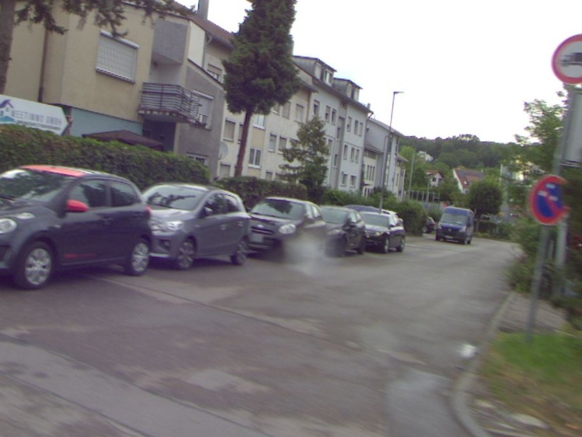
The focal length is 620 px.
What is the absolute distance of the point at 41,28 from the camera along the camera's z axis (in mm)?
18443

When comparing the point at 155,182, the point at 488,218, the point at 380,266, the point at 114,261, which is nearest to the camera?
the point at 114,261

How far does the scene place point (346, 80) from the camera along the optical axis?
2376 inches

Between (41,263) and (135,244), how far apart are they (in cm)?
206

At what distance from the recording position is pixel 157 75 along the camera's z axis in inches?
977

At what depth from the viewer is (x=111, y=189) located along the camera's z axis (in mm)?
8529

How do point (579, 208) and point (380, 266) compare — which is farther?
point (380, 266)

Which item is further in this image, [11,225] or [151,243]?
[151,243]

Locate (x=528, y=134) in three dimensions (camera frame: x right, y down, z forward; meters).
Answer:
(9.65, -3.45, 28.20)

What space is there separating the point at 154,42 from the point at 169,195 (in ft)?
38.7

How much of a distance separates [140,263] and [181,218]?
60.5 inches

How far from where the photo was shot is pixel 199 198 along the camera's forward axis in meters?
13.5

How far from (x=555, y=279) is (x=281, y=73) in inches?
382

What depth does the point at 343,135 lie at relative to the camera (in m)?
60.3

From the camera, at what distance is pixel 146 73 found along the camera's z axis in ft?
72.6

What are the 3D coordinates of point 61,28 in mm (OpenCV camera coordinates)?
(-6312, -5063, 16149)

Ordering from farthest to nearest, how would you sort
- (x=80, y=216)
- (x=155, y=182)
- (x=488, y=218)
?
(x=488, y=218) → (x=155, y=182) → (x=80, y=216)

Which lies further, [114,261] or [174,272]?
[174,272]

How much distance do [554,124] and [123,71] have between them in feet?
57.0

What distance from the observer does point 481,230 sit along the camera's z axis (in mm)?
82930

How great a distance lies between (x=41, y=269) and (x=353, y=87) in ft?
189

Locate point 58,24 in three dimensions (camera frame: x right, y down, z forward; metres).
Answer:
(-7.22, -5.80, 18.16)

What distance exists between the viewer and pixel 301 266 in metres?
14.4
